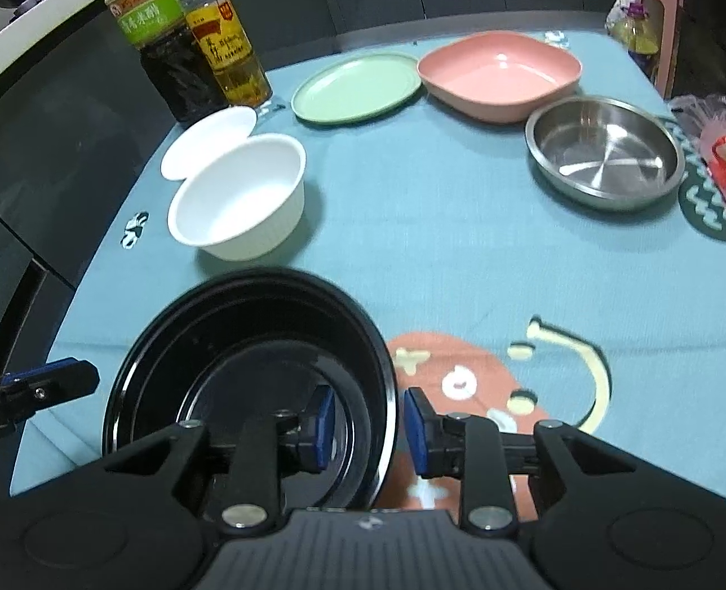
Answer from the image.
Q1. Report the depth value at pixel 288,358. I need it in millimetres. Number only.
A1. 209

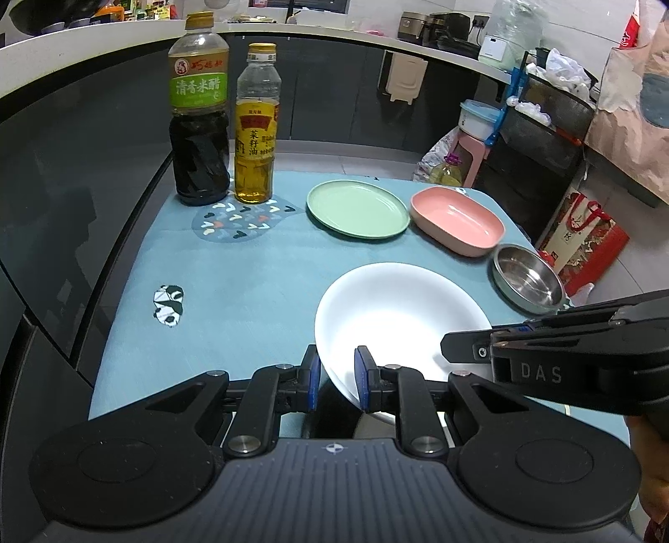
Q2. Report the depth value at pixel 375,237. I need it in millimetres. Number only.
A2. 390

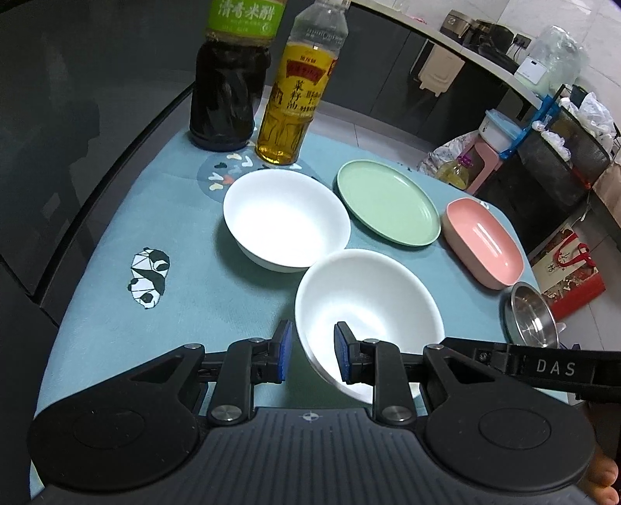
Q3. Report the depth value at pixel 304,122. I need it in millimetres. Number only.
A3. 298

